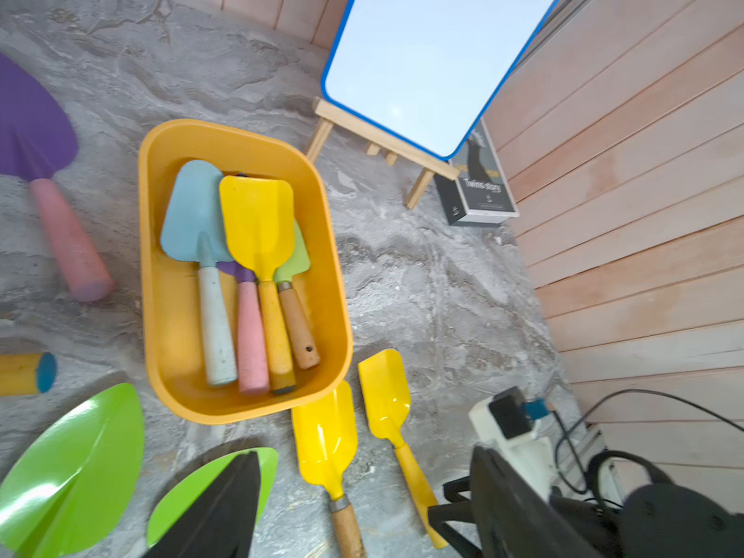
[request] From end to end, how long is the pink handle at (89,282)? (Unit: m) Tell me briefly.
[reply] Roughly 0.105 meters.
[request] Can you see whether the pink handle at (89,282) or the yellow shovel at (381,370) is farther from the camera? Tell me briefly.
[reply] The yellow shovel is the farther one.
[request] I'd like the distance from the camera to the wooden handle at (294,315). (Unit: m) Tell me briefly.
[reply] Estimated at 0.316 meters.
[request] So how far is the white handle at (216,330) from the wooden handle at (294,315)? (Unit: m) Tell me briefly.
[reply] Around 0.072 meters, point to point.
